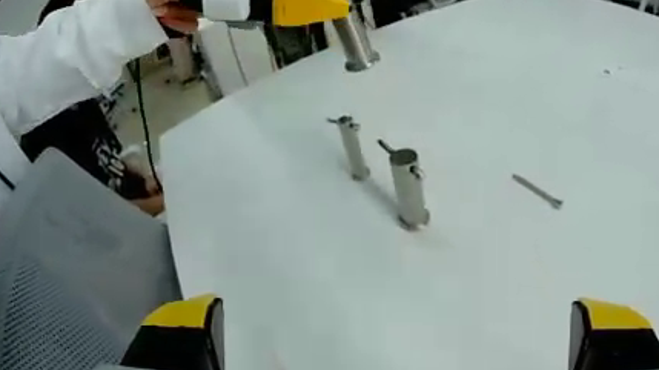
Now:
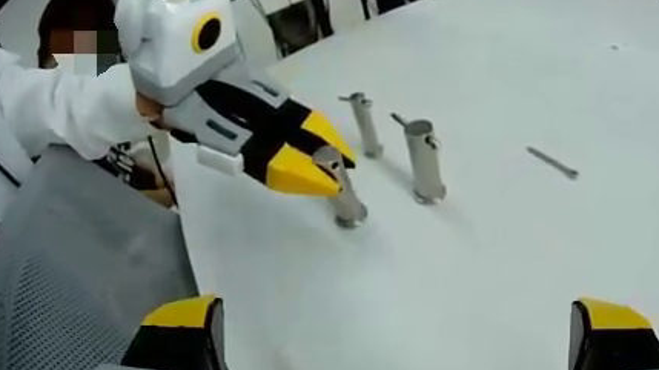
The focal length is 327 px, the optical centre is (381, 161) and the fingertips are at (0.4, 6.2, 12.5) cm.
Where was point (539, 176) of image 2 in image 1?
[524, 204]
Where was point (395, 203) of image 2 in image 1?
[380, 227]
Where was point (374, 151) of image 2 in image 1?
[360, 173]
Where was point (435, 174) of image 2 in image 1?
[419, 202]
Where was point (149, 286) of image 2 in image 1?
[137, 295]
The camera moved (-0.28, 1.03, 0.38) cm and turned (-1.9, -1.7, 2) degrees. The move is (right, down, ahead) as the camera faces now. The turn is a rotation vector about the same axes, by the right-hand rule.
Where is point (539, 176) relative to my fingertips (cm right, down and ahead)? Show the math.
Same point in image 1: (524, 204)
Lens distortion: too large to triangulate
Depth ≈ 24.1 cm
Right of the camera ≈ 12.6 cm
Down from the camera ≈ 1.2 cm
From the fingertips = (right, down, depth) - fingertips = (12.6, 1.2, 24.1) - (0.4, 6.2, 12.5) = (12.2, -5.0, 11.6) cm
Would the fingertips close on that exact spot? no
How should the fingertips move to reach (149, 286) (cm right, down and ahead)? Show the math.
Same point in image 1: (137, 295)
Lens distortion: too large to triangulate
Depth ≈ 21.0 cm
Right of the camera ≈ -19.6 cm
Down from the camera ≈ 10.6 cm
From the fingertips = (right, down, depth) - fingertips = (-19.6, 10.6, 21.0) - (0.4, 6.2, 12.5) = (-20.0, 4.4, 8.5) cm
Would the fingertips close on that exact spot? no
